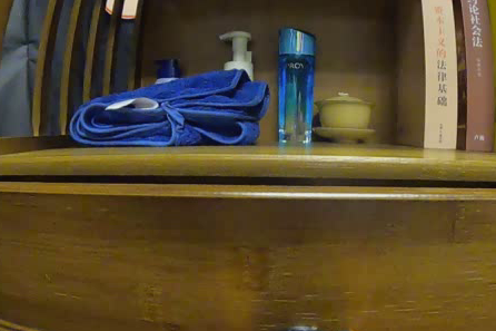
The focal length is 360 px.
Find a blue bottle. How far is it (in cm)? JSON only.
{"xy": [296, 85], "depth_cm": 52.2}
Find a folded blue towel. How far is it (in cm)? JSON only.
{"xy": [170, 113], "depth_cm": 31.2}
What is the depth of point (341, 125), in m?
0.508
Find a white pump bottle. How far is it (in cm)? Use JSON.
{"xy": [239, 50], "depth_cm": 52.8}
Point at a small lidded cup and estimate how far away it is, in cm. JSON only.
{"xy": [344, 115], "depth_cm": 50.1}
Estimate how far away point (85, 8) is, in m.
0.364
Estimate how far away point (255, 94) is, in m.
0.387
